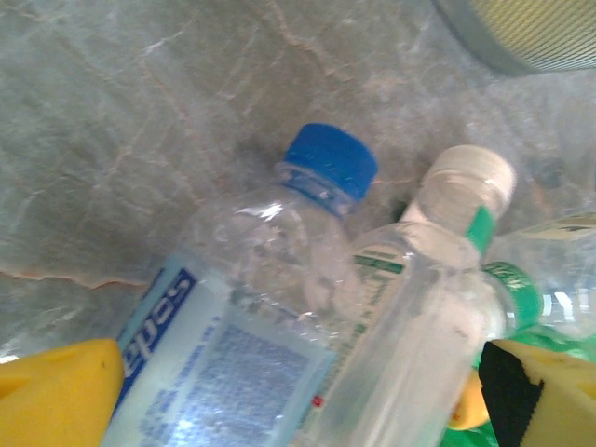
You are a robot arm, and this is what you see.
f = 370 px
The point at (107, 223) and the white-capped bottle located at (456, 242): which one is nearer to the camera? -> point at (107, 223)
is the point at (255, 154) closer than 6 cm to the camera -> No
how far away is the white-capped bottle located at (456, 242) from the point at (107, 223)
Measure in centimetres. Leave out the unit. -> 13.3
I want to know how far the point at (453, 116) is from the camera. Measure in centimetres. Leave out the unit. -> 20.5
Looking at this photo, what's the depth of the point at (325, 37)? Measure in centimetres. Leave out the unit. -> 15.6
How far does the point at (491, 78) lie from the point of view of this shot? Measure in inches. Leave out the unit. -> 8.5
